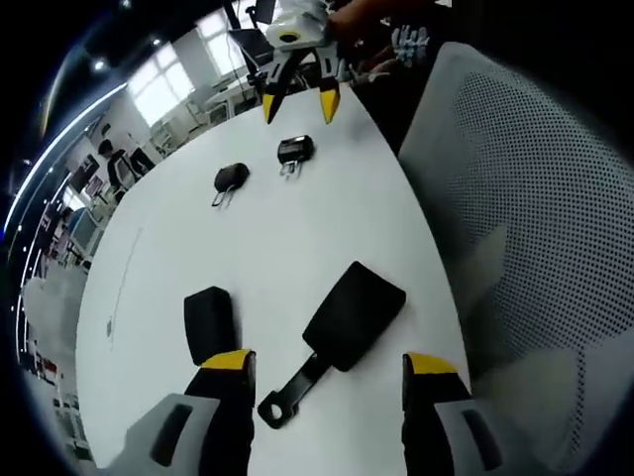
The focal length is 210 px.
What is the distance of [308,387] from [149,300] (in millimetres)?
277

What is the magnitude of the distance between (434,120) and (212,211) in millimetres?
321

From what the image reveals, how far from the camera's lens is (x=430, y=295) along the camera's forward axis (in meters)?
0.162

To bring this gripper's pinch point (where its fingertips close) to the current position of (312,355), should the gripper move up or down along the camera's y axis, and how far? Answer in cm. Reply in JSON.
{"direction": "down", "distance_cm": 2.5}

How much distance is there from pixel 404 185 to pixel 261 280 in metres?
0.191

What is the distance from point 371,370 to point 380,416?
0.042 meters

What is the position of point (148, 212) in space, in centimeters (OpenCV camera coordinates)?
(-43.9, -9.5, 37.6)

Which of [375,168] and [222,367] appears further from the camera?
[375,168]

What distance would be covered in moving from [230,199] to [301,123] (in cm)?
21.4

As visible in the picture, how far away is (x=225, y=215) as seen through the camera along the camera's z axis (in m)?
0.270

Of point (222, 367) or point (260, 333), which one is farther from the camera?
point (260, 333)

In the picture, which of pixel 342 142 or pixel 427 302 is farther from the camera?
pixel 342 142

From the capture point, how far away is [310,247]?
21.2cm

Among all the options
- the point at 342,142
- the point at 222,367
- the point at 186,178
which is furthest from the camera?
the point at 186,178

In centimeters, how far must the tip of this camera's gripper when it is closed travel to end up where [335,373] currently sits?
5.2

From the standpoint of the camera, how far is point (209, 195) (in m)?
0.310

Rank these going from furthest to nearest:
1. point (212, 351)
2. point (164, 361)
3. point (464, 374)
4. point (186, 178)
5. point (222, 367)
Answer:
point (186, 178) → point (164, 361) → point (212, 351) → point (464, 374) → point (222, 367)

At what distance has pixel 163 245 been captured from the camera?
284 millimetres

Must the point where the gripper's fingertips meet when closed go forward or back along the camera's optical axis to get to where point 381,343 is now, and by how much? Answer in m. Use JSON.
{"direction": "forward", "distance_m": 0.037}

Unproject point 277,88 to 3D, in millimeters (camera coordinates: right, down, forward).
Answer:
(-69, -235, 232)

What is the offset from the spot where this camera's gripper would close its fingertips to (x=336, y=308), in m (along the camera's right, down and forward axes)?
(0.005, -0.017, 0.031)

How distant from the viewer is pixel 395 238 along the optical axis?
0.195m

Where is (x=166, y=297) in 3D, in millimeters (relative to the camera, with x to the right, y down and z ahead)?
(-220, 65, 226)

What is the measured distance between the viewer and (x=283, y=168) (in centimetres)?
29.0

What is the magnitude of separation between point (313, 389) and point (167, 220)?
38.1cm

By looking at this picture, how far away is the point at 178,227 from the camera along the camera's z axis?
29.4cm

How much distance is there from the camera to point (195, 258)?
0.805ft
